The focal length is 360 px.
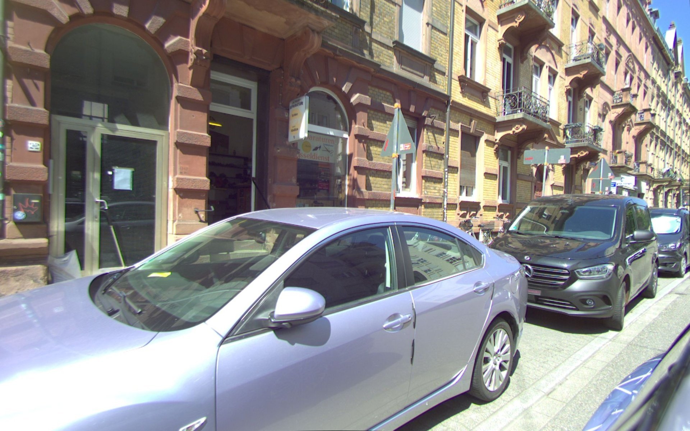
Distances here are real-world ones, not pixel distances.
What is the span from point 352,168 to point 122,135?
438 cm

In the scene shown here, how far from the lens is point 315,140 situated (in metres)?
8.29

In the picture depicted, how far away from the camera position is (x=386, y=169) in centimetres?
875

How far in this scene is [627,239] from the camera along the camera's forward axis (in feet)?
16.1

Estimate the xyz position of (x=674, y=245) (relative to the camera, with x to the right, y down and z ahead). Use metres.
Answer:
(7.88, 0.78, 8.43)

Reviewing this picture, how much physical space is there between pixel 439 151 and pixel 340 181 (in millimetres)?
3716

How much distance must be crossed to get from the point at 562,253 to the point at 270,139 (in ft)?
16.1

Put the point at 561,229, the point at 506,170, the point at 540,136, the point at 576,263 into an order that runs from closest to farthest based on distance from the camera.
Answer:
the point at 576,263 < the point at 561,229 < the point at 540,136 < the point at 506,170

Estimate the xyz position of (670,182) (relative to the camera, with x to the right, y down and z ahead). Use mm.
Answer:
(28291, -2402, 30622)

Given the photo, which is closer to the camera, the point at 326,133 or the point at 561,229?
the point at 561,229

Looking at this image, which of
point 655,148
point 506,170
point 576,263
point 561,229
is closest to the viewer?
point 576,263

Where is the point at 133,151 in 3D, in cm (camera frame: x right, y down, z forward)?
(-318, -88, 550)

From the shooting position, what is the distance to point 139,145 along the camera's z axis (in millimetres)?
5529

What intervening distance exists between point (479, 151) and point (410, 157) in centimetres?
325

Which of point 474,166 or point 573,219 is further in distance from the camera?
point 474,166

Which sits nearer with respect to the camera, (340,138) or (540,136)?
(340,138)

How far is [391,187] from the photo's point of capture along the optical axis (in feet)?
31.0

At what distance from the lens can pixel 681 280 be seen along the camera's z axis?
8.13 metres

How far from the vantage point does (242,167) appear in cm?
700

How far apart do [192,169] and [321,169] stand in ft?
15.8

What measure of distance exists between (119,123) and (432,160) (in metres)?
7.58

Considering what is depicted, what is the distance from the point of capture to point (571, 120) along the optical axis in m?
15.9

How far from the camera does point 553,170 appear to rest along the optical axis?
51.3 ft
